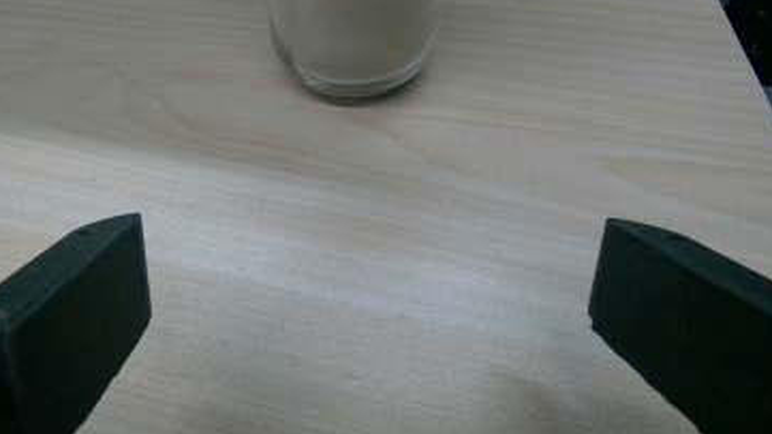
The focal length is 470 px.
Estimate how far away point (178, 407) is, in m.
0.144
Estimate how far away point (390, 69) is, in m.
0.210
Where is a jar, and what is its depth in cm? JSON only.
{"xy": [351, 16], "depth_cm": 19.0}
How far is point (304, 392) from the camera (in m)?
0.146
